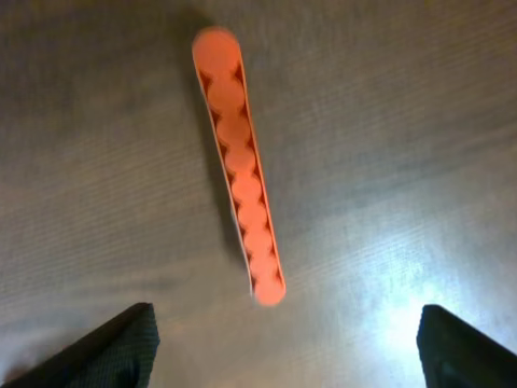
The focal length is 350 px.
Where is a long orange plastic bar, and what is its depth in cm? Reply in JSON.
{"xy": [218, 59], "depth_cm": 13.9}
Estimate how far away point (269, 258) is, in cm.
16.4
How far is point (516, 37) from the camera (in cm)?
17.3
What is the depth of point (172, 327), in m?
0.19
